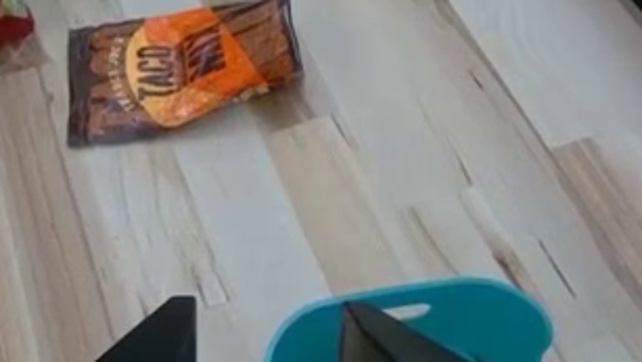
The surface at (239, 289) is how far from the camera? 0.305m, roughly.
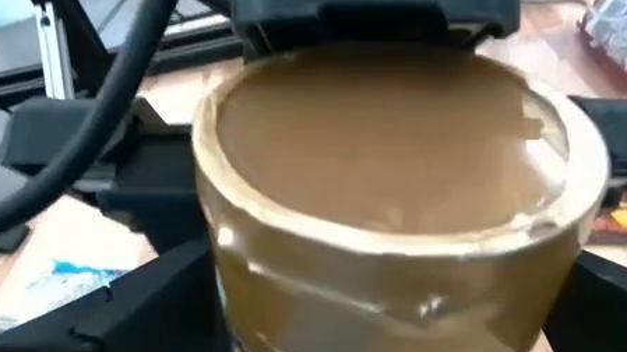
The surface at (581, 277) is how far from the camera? 0.082m, roughly.
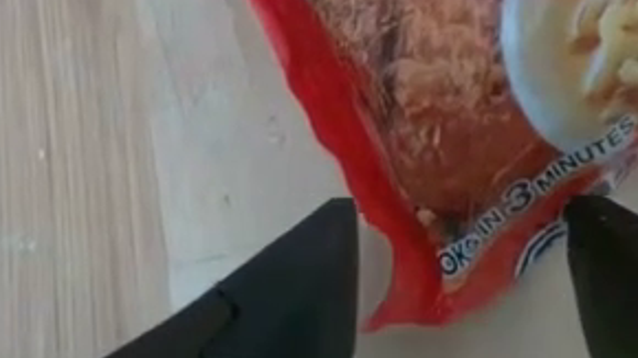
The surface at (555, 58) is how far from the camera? 0.089m, roughly.
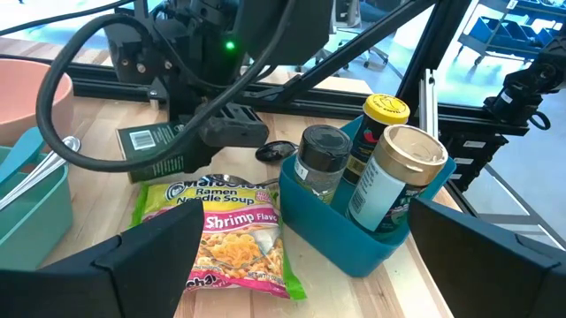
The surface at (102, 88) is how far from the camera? 0.426m, roughly.
